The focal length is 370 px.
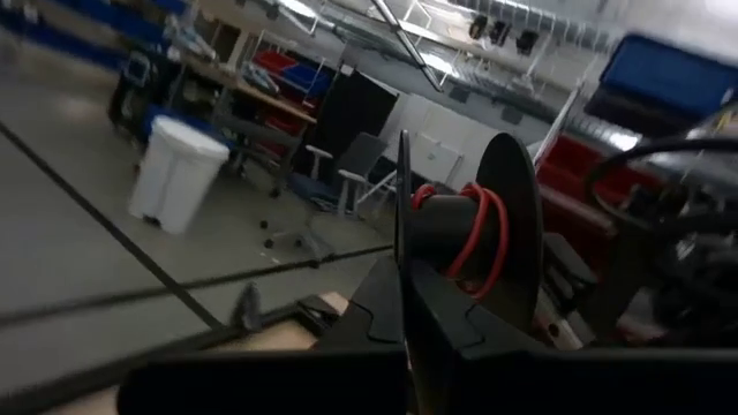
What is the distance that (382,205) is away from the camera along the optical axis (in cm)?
521.2

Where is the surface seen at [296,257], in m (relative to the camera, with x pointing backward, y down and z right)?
(-2.922, 0.367, -0.582)

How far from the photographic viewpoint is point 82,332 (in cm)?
133.3

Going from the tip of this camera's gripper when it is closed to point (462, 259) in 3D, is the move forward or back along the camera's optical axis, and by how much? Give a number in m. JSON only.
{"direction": "forward", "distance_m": 0.026}

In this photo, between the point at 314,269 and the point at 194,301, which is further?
the point at 314,269

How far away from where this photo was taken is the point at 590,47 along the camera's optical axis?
323.6 cm

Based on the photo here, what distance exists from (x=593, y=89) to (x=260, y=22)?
5.265 metres

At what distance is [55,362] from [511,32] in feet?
14.736

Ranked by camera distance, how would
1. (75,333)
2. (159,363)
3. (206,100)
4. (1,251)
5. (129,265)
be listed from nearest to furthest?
1. (159,363)
2. (75,333)
3. (1,251)
4. (129,265)
5. (206,100)

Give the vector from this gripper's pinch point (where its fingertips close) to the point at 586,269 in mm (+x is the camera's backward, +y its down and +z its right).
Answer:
(-70, 9, 94)

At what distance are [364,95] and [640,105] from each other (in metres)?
3.120

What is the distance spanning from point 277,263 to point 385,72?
372.9 cm

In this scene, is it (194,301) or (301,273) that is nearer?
(194,301)

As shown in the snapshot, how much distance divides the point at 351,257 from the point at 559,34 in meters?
2.772

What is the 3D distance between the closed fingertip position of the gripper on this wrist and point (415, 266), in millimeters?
13

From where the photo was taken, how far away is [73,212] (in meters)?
1.996

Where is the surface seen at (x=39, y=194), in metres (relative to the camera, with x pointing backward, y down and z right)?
(-2.006, -0.090, -1.804)

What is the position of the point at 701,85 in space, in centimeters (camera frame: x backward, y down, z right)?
(-137.1, -46.4, 122.7)

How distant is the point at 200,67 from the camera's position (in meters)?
3.217

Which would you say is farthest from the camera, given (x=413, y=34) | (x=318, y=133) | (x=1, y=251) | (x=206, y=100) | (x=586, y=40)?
(x=413, y=34)

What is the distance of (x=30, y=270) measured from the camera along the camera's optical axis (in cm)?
148.8

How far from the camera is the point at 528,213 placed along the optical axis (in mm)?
126

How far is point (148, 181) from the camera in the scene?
224.4 cm

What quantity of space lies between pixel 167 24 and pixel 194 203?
2.048 meters

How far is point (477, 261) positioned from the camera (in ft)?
0.459

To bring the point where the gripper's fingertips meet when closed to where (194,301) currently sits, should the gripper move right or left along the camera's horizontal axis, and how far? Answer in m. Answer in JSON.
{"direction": "left", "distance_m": 0.872}

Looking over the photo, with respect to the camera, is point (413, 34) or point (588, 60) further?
point (413, 34)
